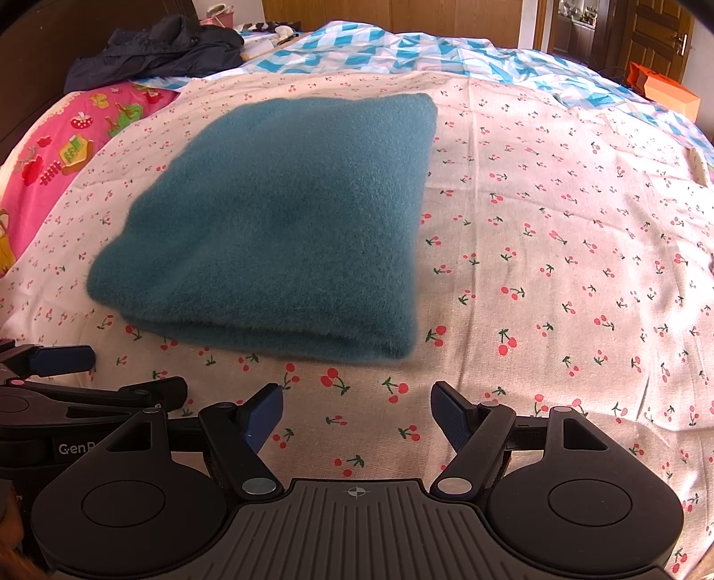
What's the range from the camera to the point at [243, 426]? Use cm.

8.8

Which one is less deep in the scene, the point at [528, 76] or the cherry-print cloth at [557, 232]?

cherry-print cloth at [557, 232]

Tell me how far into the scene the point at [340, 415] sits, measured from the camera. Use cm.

17.8

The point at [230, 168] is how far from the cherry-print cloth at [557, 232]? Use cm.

26.9

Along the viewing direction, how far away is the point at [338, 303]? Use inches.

6.1

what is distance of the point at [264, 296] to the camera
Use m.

0.159

